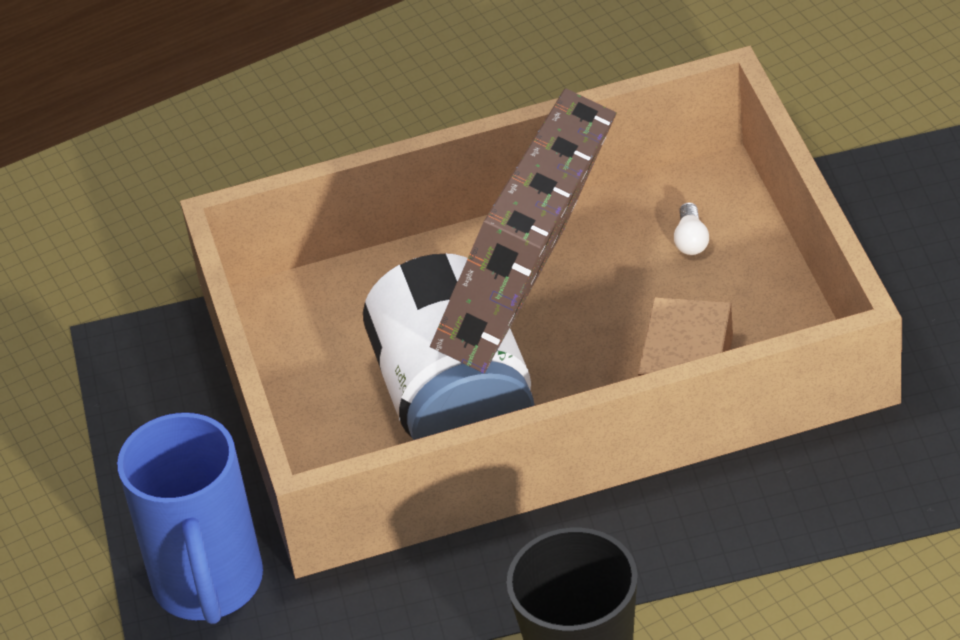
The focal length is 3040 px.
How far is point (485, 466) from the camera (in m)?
1.766
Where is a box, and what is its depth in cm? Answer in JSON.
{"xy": [522, 230], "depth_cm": 172.2}
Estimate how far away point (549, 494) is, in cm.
179.9
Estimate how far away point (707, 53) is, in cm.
207.1
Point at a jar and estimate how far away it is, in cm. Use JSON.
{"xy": [426, 372], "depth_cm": 178.4}
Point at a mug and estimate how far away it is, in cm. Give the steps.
Pixel: (198, 528)
Opposite edges: (164, 416), (220, 617)
Size in the image = sqrt((220 - 164)**2 + (617 - 416)**2) = 209 px
Real size ~ 12.0 cm
Distance = focal length * real size / size in the image = 3040 * 12.0 / 209 = 174.5 cm
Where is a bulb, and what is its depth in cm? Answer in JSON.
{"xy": [690, 231], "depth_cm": 191.8}
